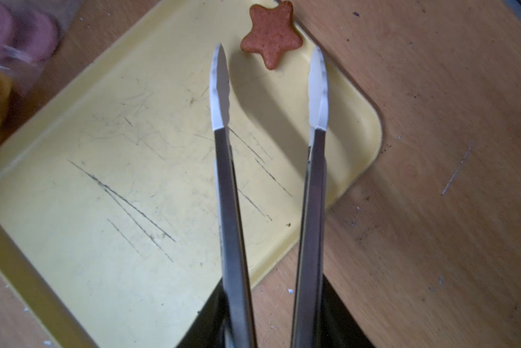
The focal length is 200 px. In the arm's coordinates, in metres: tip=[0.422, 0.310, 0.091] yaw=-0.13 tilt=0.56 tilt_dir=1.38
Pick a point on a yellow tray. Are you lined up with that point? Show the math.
Yellow tray: at (105, 211)
Going straight down, the gripper lands at: (265, 243)
Error right in the picture: about -0.139 m
Error up in the picture: about 0.025 m
Picture right, in the arm's axes = (cos(yaw), sin(yaw)) = (cos(-0.13), sin(-0.13)) = (0.992, -0.130)
Picture up, in the arm's axes = (-sin(yaw), cos(yaw)) = (0.130, 0.992)
Move = error right * picture right + error up * picture up = -0.139 * (0.992, -0.130) + 0.025 * (0.130, 0.992) = (-0.135, 0.043) m
Target = tip + move = (0.422, 0.310) + (-0.135, 0.043) = (0.287, 0.353) m
Length of the move = sqrt((-0.135)^2 + 0.043^2) = 0.142 m
Lined up (within 0.02 m)? 0.142 >= 0.02, so no
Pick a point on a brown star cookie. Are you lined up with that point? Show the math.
Brown star cookie: at (271, 37)
Going straight down, the gripper lands at: (265, 243)
Error right in the picture: about 0.002 m
Error up in the picture: about 0.164 m
Picture right, in the arm's axes = (cos(yaw), sin(yaw)) = (cos(-0.13), sin(-0.13)) = (0.992, -0.130)
Picture up, in the arm's axes = (-sin(yaw), cos(yaw)) = (0.130, 0.992)
Move = error right * picture right + error up * picture up = 0.002 * (0.992, -0.130) + 0.164 * (0.130, 0.992) = (0.023, 0.162) m
Target = tip + move = (0.422, 0.310) + (0.023, 0.162) = (0.445, 0.472) m
Length of the move = sqrt(0.023^2 + 0.162^2) = 0.164 m
Lined up (within 0.02 m)? 0.164 >= 0.02, so no
